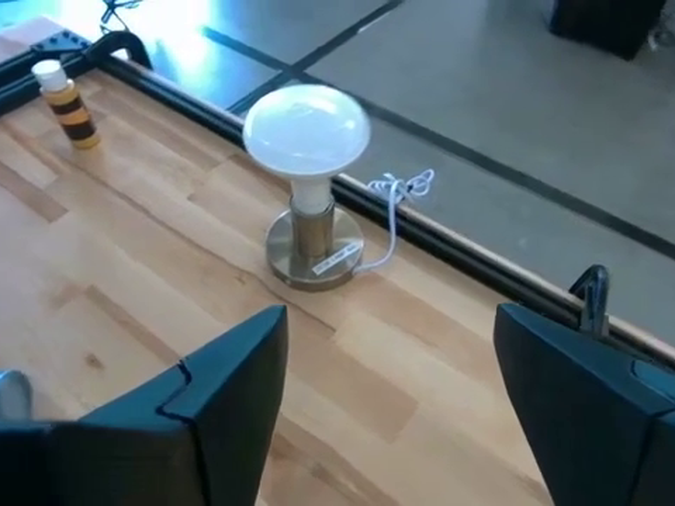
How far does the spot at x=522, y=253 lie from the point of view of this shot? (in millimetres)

about 1533 mm

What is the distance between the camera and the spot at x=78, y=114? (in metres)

about 0.535 m

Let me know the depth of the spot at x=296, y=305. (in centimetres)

about 44.0 cm

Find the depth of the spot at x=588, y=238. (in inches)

about 61.9 in

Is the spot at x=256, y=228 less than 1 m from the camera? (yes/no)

yes

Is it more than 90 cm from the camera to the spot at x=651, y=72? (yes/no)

yes

